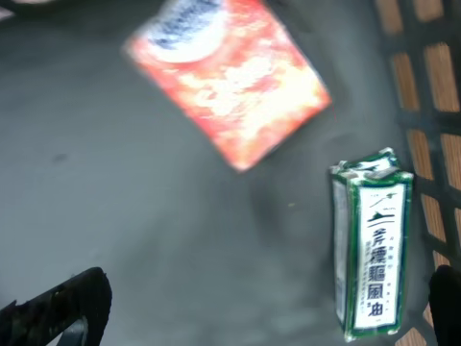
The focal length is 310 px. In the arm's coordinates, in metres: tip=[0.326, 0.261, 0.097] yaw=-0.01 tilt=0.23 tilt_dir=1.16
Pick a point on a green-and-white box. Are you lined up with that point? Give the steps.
Green-and-white box: at (372, 244)
Spot straight below the gripper: (257, 199)
Error right in the image ≈ 0.056 m
Error up in the image ≈ -0.016 m
Image right, in the arm's axes = (cos(yaw), sin(yaw)) = (cos(-0.01), sin(-0.01)) = (1.000, -0.010)
Image up, in the arm's axes = (-sin(yaw), cos(yaw)) = (0.010, 1.000)
Move = error right × image right + error up × image up = 0.056 × (1.000, -0.010) + (-0.016) × (0.010, 1.000) = (0.056, -0.017) m
Goal = tip + move = (0.326, 0.261) + (0.056, -0.017) = (0.382, 0.244) m
Distance to move = √(0.056² + (-0.017)²) = 0.059 m
Lined up (within 0.02 m)? 0.059 ≥ 0.02, so no
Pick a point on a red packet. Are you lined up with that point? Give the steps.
Red packet: at (228, 78)
Spot straight below the gripper: (257, 199)
Error right in the image ≈ -0.014 m
Error up in the image ≈ 0.063 m
Image right, in the arm's axes = (cos(yaw), sin(yaw)) = (cos(-0.01), sin(-0.01)) = (1.000, -0.010)
Image up, in the arm's axes = (-sin(yaw), cos(yaw)) = (0.010, 1.000)
Move = error right × image right + error up × image up = -0.014 × (1.000, -0.010) + 0.063 × (0.010, 1.000) = (-0.013, 0.063) m
Goal = tip + move = (0.326, 0.261) + (-0.013, 0.063) = (0.313, 0.324) m
Distance to move = √((-0.013)² + 0.063²) = 0.064 m
Lined up (within 0.02 m)? 0.064 ≥ 0.02, so no
